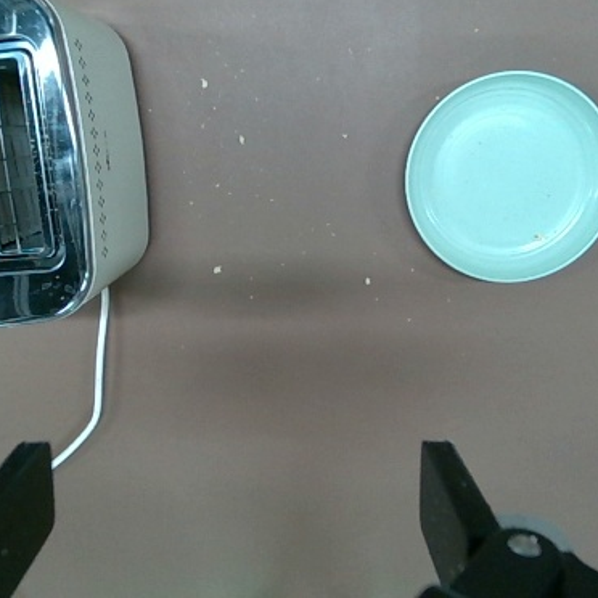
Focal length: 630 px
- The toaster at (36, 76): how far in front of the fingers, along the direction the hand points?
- approximately 280 mm
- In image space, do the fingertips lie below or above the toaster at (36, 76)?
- below
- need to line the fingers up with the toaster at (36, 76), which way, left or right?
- left
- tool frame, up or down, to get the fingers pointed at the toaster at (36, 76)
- up
